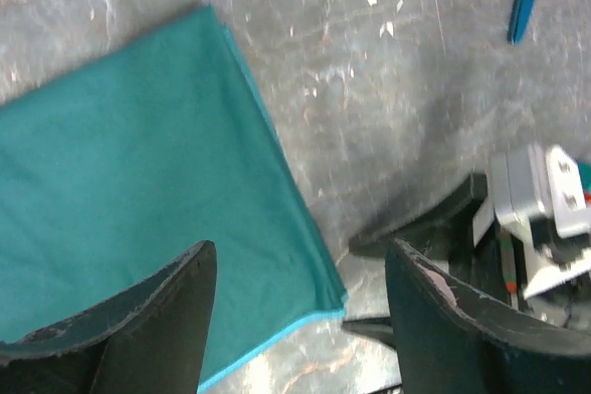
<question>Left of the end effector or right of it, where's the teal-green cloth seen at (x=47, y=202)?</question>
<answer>Left.</answer>
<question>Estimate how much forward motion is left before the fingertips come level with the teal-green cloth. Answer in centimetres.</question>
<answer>8.0 cm.</answer>
